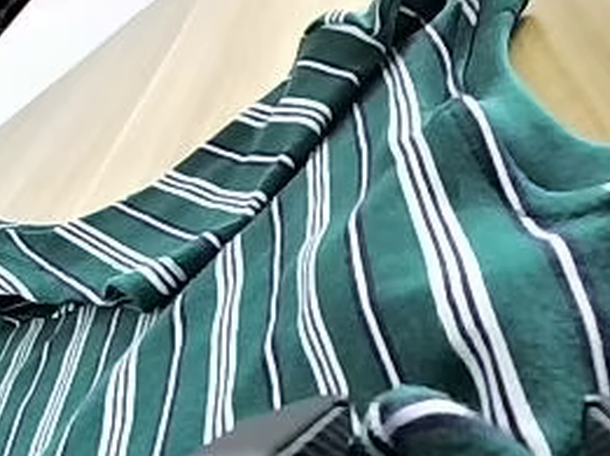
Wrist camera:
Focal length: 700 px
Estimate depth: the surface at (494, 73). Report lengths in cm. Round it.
20 cm
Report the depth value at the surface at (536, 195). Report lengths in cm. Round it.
15 cm
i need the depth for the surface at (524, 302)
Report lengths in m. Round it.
0.12 m
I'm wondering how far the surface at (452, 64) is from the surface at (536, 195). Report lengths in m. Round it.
0.10 m
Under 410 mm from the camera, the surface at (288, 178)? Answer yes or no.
yes
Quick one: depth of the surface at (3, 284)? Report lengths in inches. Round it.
13 in
